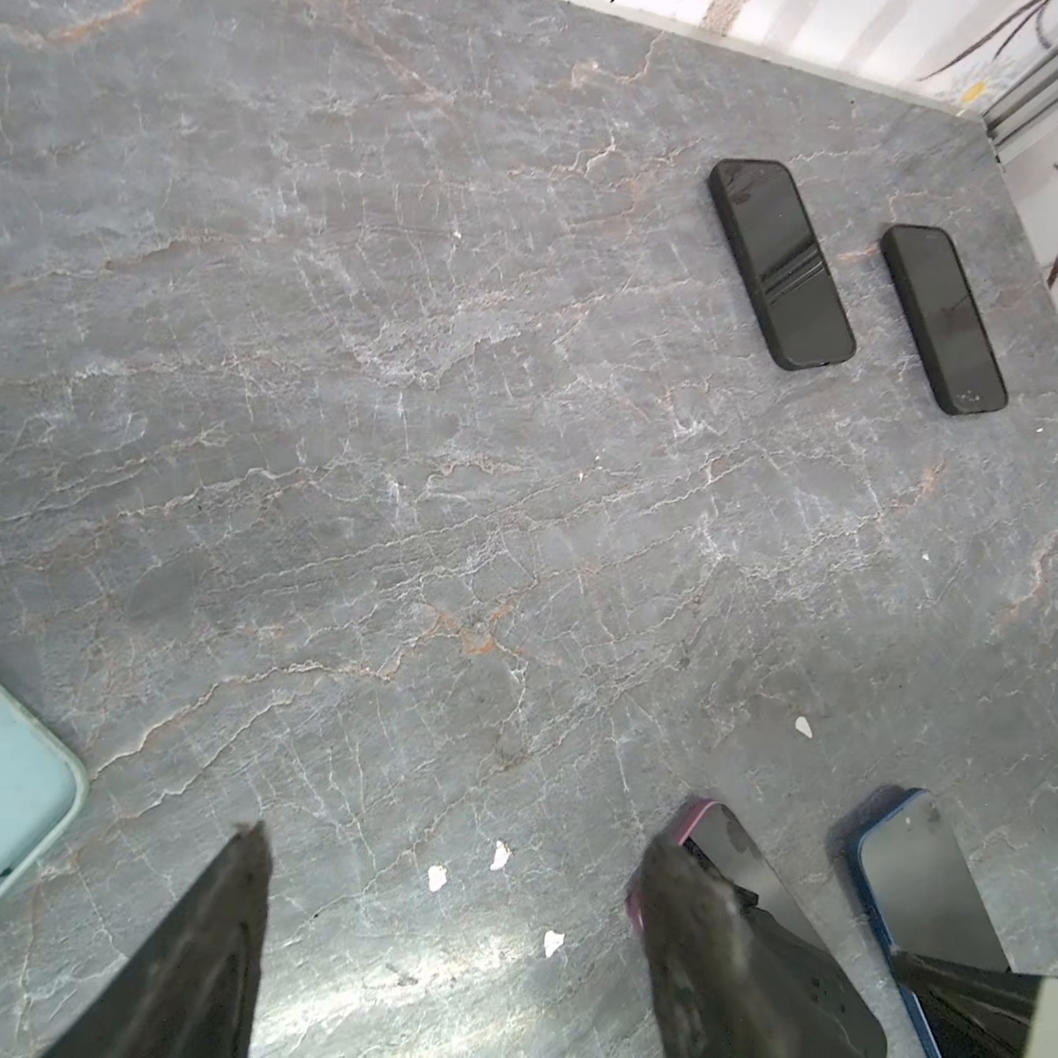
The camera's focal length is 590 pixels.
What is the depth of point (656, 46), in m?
0.443
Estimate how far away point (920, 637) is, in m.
0.378
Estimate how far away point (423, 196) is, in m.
0.336
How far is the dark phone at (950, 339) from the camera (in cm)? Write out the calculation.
True size ~ 15.0 cm
Opposite edges: (909, 224), (977, 412)
Size in the image = sqrt((977 - 909)**2 + (412 - 224)**2) = 200 px
Distance = focal length * true size / size in the image = 590 * 15.0 / 200 = 44.2 cm
